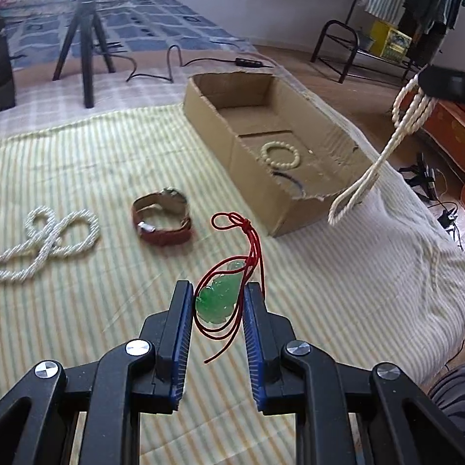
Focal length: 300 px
(1) Next: overall length of the green pendant at (215,301). No need to be exact.
Solution: 1 inch
(2) Which sits further from the lens, the green pendant at (215,301) or the cardboard box at (237,113)?
Solution: the cardboard box
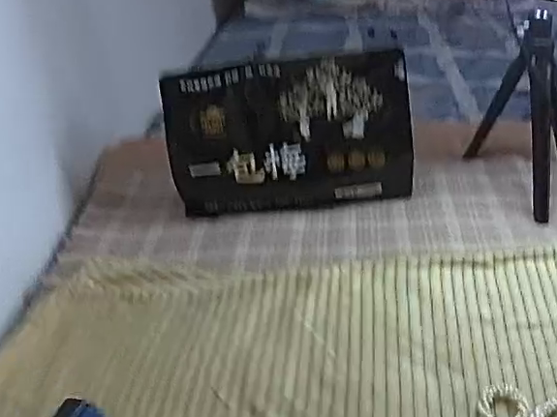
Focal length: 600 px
(3) Next: overall length of the black snack bag at (299,133). No need to be exact.
Solution: 9 inches
